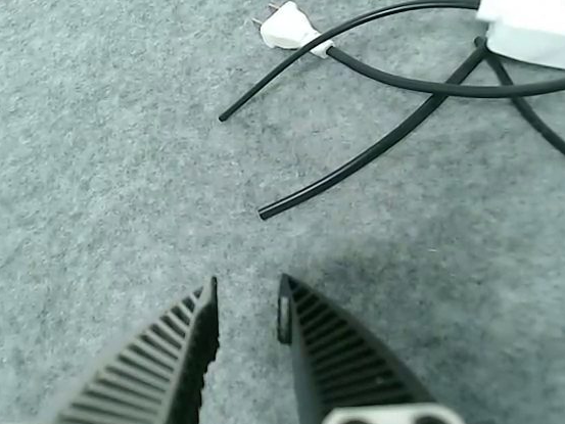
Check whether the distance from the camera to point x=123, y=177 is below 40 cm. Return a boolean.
true
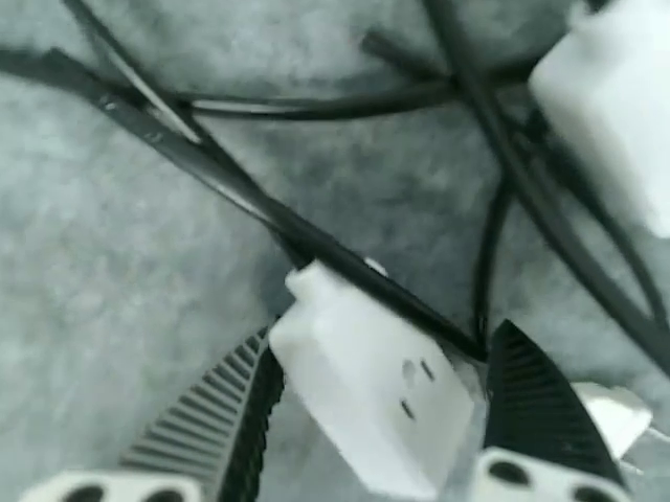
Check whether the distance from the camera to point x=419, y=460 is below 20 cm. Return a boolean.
true
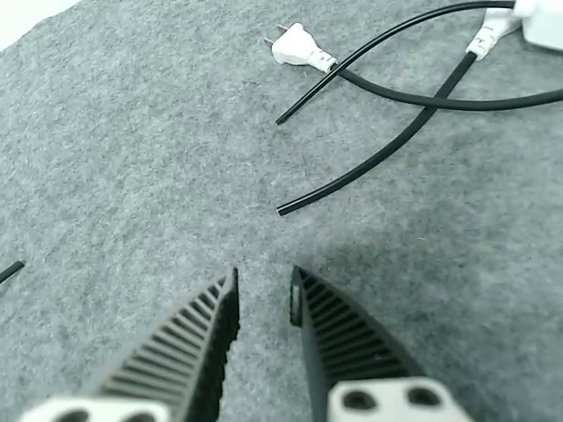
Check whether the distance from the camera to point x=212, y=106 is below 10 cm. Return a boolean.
false
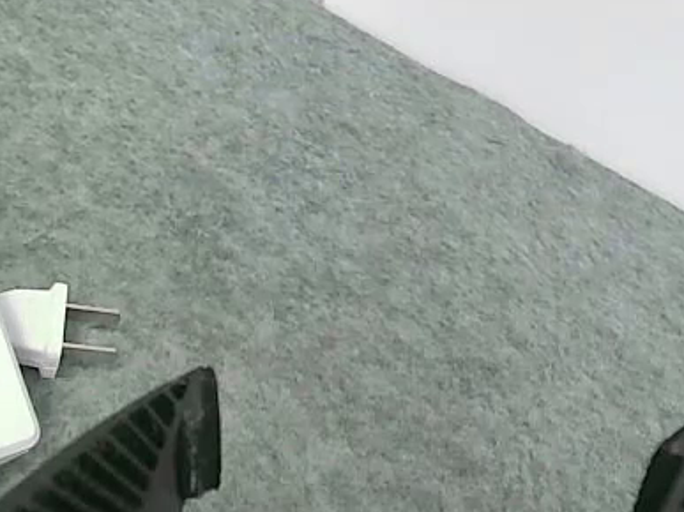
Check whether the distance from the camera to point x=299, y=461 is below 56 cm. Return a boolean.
true
